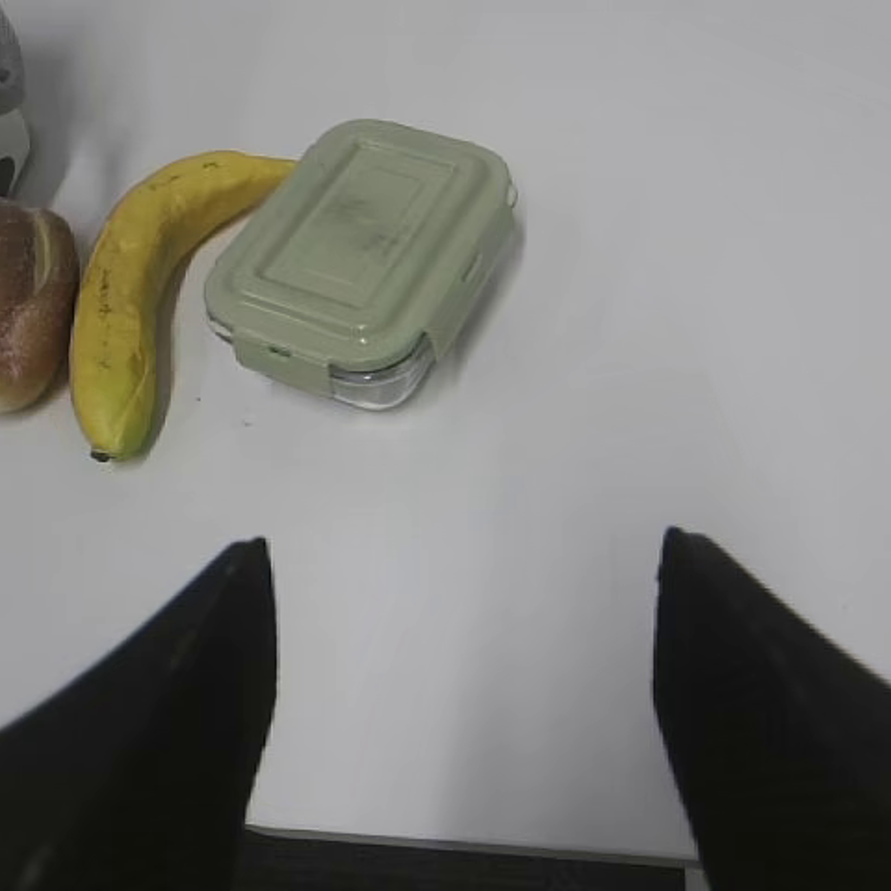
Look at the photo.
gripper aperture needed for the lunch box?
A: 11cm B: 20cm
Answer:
A
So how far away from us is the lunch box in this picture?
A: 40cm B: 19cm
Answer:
A
